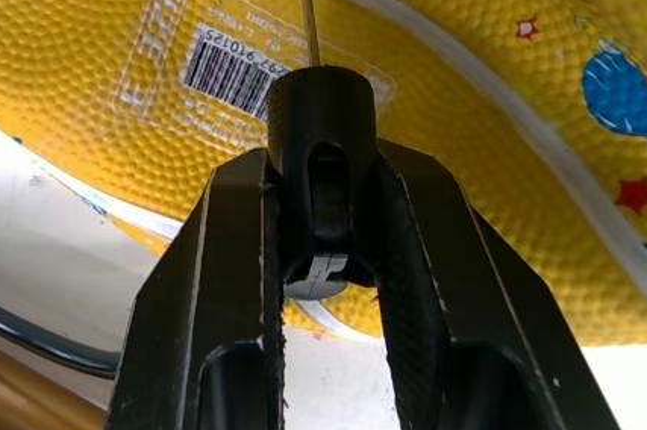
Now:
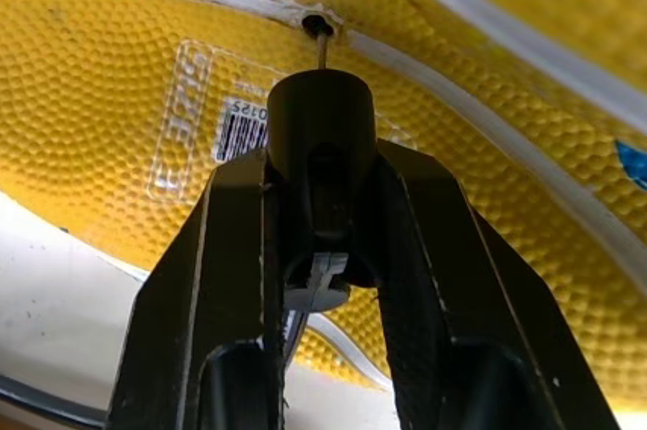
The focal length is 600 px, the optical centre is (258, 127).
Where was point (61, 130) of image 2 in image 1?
[29, 33]
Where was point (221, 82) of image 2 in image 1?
[198, 8]
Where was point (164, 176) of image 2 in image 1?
[131, 91]
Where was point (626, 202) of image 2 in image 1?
[585, 138]
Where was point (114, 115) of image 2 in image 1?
[86, 24]
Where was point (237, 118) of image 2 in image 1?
[208, 46]
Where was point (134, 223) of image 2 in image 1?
[93, 137]
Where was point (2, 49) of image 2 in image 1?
out of view
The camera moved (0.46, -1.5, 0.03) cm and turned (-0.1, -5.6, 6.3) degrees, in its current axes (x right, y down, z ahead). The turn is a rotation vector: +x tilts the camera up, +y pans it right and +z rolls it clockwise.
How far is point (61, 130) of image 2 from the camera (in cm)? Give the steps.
Same point in image 1: (29, 33)
Lens distortion: small
Without the rotation = (29, 33) rotated by (0.1, 5.6, -6.3) degrees = (85, 57)
Parallax in y = 57 - 130 = -73 px
Pixels from centre = 57 - 127 = -70 px
Depth = (focal length * move down - pixels from centre * move ahead) / parallax = (600 * (-1.5) - (-70) * 0.03) / (-73) = (-900 - (-2.1)) / (-73) = -897.9 / (-73) = 12.3 cm
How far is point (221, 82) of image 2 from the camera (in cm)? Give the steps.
Same point in image 1: (198, 8)
Lens distortion: small
Without the rotation = (198, 8) rotated by (0.1, 5.6, -6.3) degrees = (244, 12)
Parallax in y = 12 - 82 = -70 px
Pixels from centre = 12 - 127 = -115 px
Depth = (focal length * move down - pixels from centre * move ahead) / parallax = (600 * (-1.5) - (-115) * 0.03) / (-70) = (-900 - (-3.45)) / (-70) = -896.55 / (-70) = 12.8 cm
